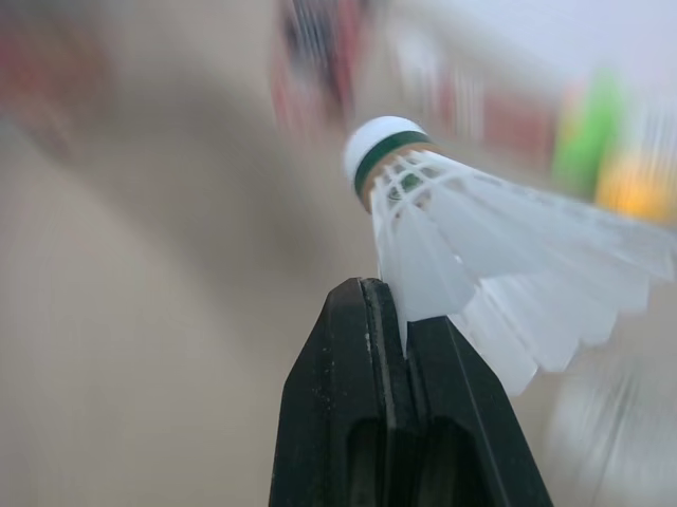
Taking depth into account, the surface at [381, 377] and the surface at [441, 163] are 2 inches apart.
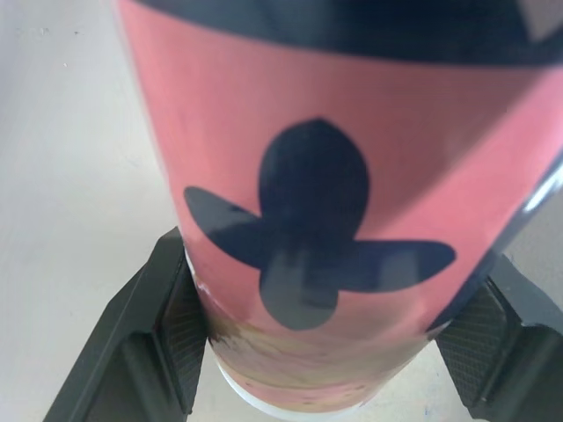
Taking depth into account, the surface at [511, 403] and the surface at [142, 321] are 3 inches apart.
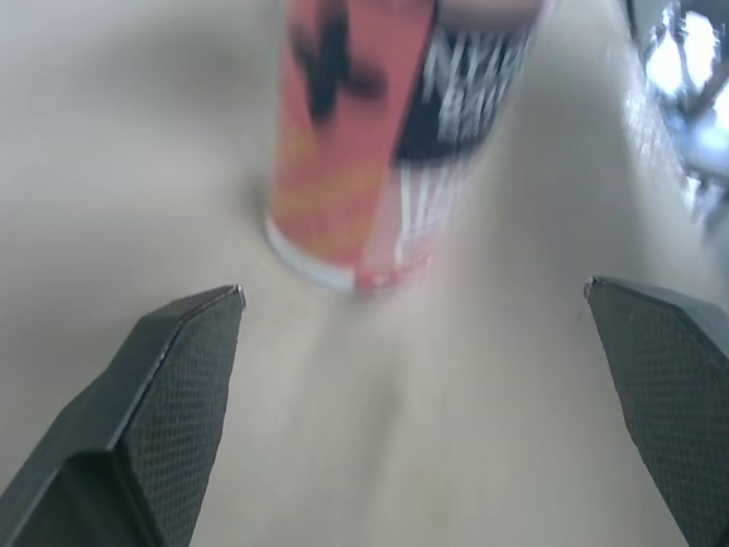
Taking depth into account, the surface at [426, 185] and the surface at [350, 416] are 3 inches apart.
